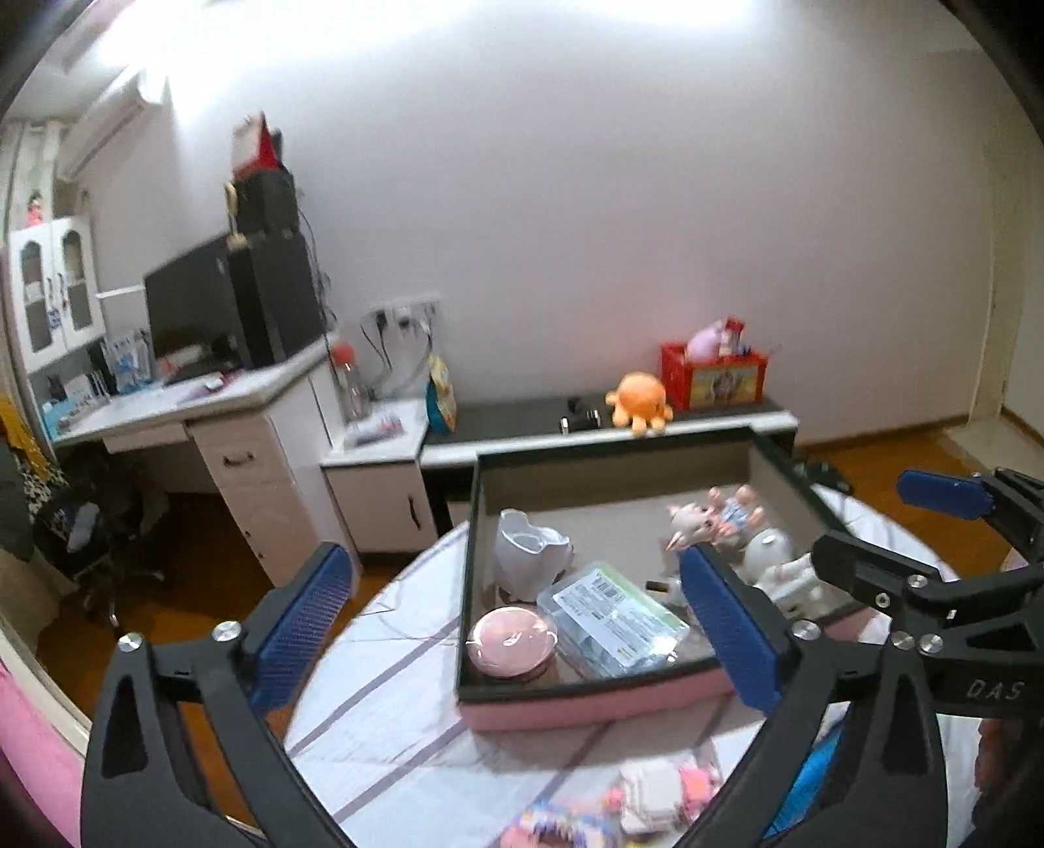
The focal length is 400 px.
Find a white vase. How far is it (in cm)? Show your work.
Location: (528, 555)
Edge pixels: (494, 544), (558, 577)
Span in the image = √((558 − 494)² + (577 − 544)²) = 72 px
Real span ≈ 5.0 cm
Distance = focal length × real span / span in the image = 400 × 5.0 / 72 = 27.8 cm
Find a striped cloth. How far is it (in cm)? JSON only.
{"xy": [392, 684], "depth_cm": 21.7}
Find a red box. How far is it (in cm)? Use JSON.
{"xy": [714, 379], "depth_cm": 113.9}
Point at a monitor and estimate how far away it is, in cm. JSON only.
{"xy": [196, 313], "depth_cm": 104.2}
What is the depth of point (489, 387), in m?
1.379
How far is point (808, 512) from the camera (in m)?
0.258
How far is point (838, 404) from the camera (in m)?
1.411
